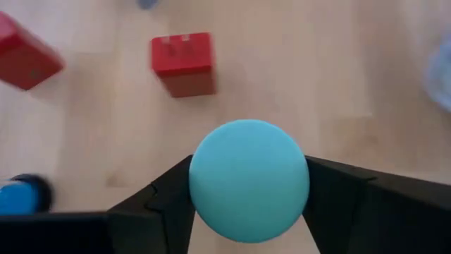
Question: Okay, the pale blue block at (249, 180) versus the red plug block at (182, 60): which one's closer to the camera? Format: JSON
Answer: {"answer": "pale blue block"}

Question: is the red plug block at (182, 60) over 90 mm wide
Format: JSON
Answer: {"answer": false}

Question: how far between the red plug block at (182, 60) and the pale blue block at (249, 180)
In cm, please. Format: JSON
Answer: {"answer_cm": 11.0}

